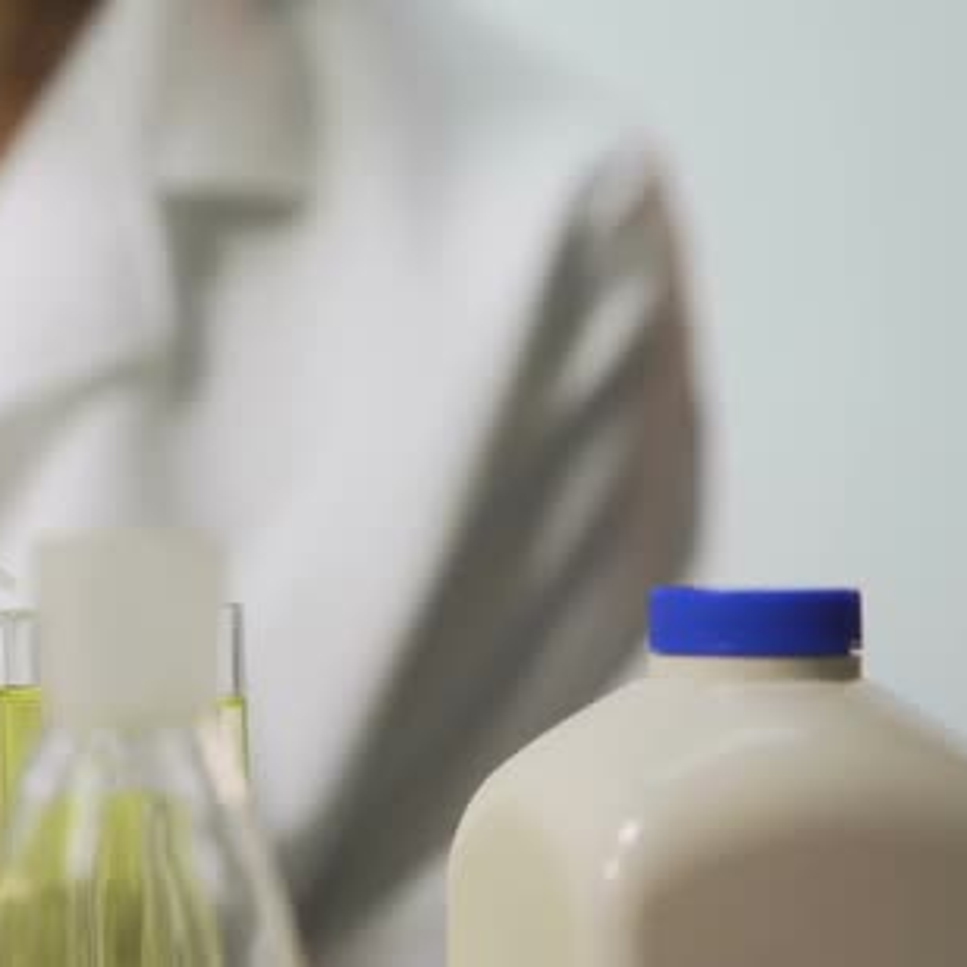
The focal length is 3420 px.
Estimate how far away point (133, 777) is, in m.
0.552
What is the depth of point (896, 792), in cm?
58.2
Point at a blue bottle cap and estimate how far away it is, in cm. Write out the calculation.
Pixel: (755, 623)
Endpoints: (651, 623), (861, 623)
Apparent span = 861 − 651 = 210 px
Actual span ≈ 3.7 cm
Depth = focal length × actual span / apparent span = 3420 × 3.7 / 210 = 60.3 cm
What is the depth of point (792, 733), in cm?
58.8
